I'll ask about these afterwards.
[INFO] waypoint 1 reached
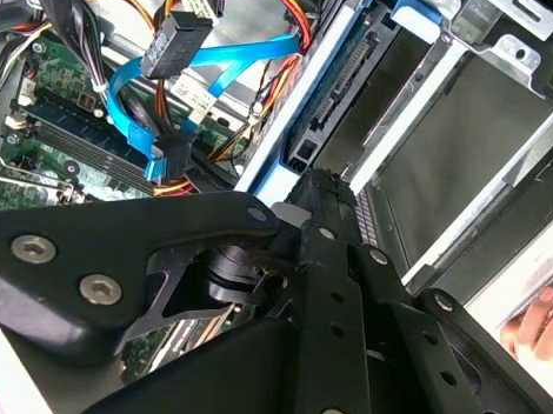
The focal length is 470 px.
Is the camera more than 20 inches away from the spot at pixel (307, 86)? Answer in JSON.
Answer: {"answer": false}
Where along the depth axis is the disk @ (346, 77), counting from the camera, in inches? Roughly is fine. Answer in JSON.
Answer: {"answer_in": 7}
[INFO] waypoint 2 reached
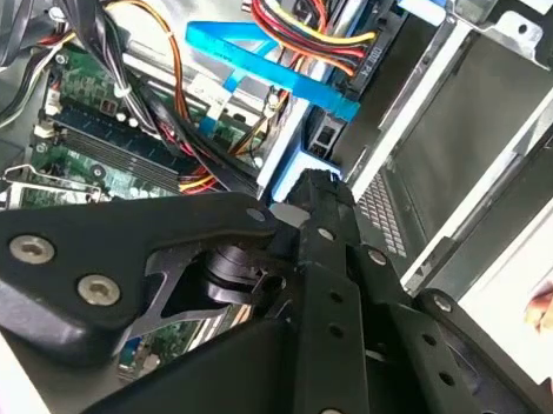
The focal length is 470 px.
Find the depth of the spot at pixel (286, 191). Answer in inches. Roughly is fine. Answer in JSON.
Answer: {"answer_in": 8}
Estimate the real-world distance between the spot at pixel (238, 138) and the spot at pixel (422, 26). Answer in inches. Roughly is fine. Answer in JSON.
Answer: {"answer_in": 8}
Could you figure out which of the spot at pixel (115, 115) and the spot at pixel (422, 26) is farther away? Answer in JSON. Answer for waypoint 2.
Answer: {"answer": "spot at pixel (115, 115)"}
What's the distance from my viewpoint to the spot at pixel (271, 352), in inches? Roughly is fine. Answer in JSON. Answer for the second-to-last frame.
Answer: {"answer_in": 3}
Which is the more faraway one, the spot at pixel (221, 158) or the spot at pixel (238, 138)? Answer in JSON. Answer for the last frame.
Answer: {"answer": "spot at pixel (238, 138)"}
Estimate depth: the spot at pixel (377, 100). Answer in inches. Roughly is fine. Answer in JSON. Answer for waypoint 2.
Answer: {"answer_in": 7}
